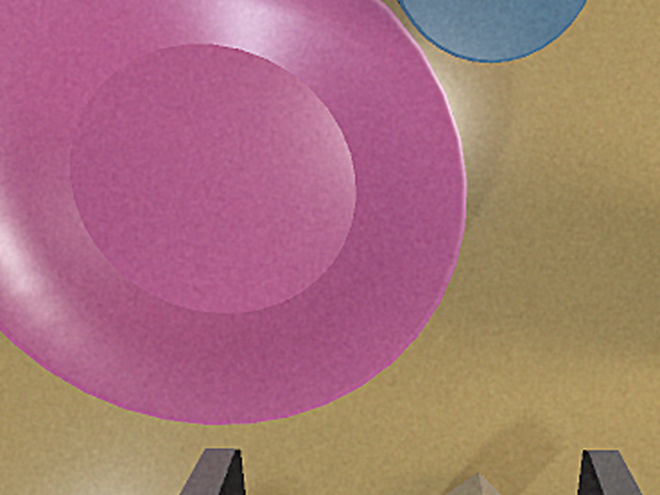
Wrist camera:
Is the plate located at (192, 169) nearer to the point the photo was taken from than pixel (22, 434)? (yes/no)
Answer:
Yes
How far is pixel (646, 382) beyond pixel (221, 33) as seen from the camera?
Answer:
My estimate is 4.9 cm.
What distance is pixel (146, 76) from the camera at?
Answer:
That's 24.6 cm.
